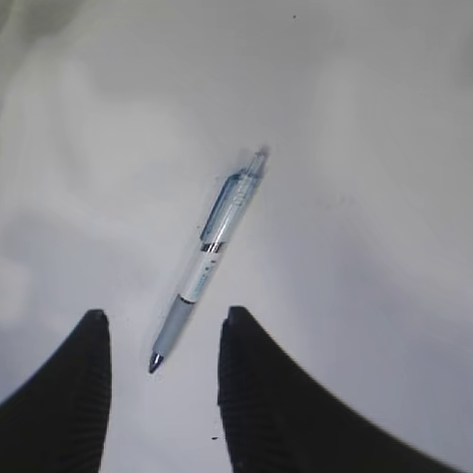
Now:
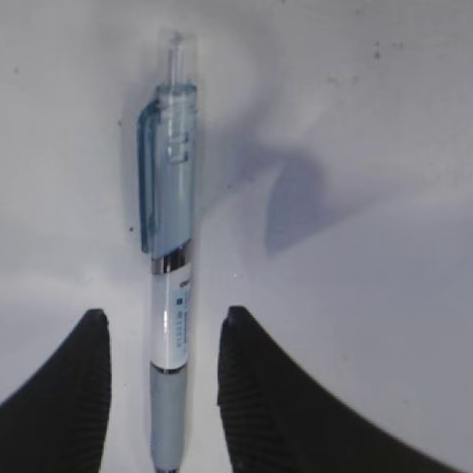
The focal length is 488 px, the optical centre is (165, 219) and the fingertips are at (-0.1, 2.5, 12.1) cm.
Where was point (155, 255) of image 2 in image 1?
[205, 242]
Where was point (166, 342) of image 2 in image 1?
[190, 285]
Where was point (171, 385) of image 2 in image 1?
[183, 308]
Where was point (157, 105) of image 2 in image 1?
[238, 176]
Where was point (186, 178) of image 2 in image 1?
[236, 213]
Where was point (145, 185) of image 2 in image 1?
[215, 209]
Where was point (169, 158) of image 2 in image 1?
[233, 201]
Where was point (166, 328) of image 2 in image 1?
[193, 278]
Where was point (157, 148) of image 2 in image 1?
[229, 194]
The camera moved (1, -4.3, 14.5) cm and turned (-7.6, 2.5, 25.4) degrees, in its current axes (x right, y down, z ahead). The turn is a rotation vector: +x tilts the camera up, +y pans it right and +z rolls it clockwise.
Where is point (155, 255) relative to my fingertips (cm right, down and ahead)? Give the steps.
Match in image 1: (205, 242)
Lens distortion: small
Corrected for the turn = (205, 242) rotated by (7.6, -2.5, -25.4) degrees = (176, 164)
Disparity in y = 164 - 255 = -91 px
Pixels from centre = 164 - 219 = -55 px
Depth = (focal length * move down - pixels from centre * move ahead) / disparity = (488 * (-4.3) - (-55) * 14.5) / (-91) = (-2098.4 - (-797.5)) / (-91) = -1300.9 / (-91) = 14.3 cm
Right of the camera = (x - centre x) * depth / focal length = (155 - 165) * 14.3 / 488 = -0.3 cm
Down from the camera = (y - centre y) * depth / focal length = (255 - 219) * 14.3 / 488 = 1.1 cm
Offset = (right, down, depth) - fingertips = (-0.3, 1.1, 14.3) - (-0.1, 2.5, 12.1) = (-0.2, -1.4, 2.2) cm
Between the fingers? no
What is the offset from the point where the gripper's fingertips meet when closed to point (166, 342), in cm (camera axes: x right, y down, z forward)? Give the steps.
Match in image 1: (190, 285)
Lens distortion: small
Corrected for the turn = (190, 285) rotated by (7.6, -2.5, -25.4) degrees = (181, 210)
Disparity in y = 210 - 342 = -132 px
Pixels from centre = 210 - 219 = -9 px
Depth = (focal length * move down - pixels from centre * move ahead) / disparity = (488 * (-4.3) - (-9) * 14.5) / (-132) = (-2098.4 - (-130.5)) / (-132) = -1967.9 / (-132) = 14.9 cm
Right of the camera = (x - centre x) * depth / focal length = (166 - 165) * 14.9 / 488 = 0.0 cm
Down from the camera = (y - centre y) * depth / focal length = (342 - 219) * 14.9 / 488 = 3.8 cm
Offset = (right, down, depth) - fingertips = (0.0, 3.8, 14.9) - (-0.1, 2.5, 12.1) = (0.1, 1.3, 2.8) cm
Between the fingers? no
